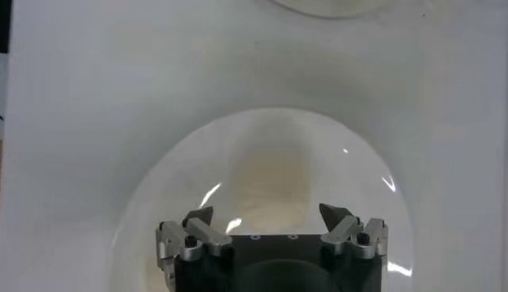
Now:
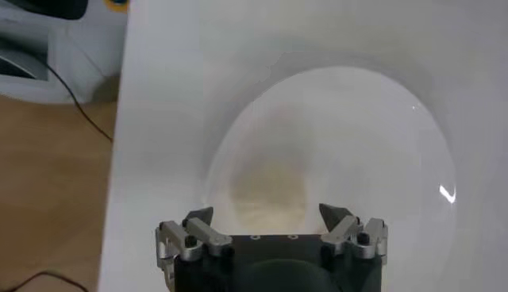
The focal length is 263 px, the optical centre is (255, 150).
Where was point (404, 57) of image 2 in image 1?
[342, 88]
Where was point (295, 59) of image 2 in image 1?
[216, 101]
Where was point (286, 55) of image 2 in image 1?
[204, 97]
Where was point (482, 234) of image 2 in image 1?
[446, 270]
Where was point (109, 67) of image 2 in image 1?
hidden
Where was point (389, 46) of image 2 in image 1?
[324, 77]
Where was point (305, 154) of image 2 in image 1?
[234, 207]
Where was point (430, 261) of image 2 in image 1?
out of view
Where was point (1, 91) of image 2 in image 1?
out of view
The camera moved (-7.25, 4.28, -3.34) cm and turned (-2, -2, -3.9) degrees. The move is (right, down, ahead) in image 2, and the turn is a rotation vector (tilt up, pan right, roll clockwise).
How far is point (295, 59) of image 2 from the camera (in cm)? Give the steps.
Match in image 1: (216, 101)
Lens distortion: small
With the camera's turn undone = (216, 101) rotated by (2, 2, 3.9) degrees = (229, 89)
Parallax in x = 229 - 295 = -66 px
Pixels from centre = 229 - 255 = -26 px
Depth = (focal length * move right - pixels from centre * move ahead) / parallax = (263 * (-7.25) - (-26) * (-3.34)) / (-66) = (-1906.75 - 86.84) / (-66) = -1993.59 / (-66) = 30.2 cm
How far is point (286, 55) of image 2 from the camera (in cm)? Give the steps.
Match in image 1: (204, 97)
Lens distortion: small
With the camera's turn undone = (204, 97) rotated by (2, 2, 3.9) degrees = (217, 85)
Parallax in x = 217 - 286 = -69 px
Pixels from centre = 217 - 255 = -38 px
Depth = (focal length * move right - pixels from centre * move ahead) / parallax = (263 * (-7.25) - (-38) * (-3.34)) / (-69) = (-1906.75 - 126.92) / (-69) = -2033.67 / (-69) = 29.5 cm
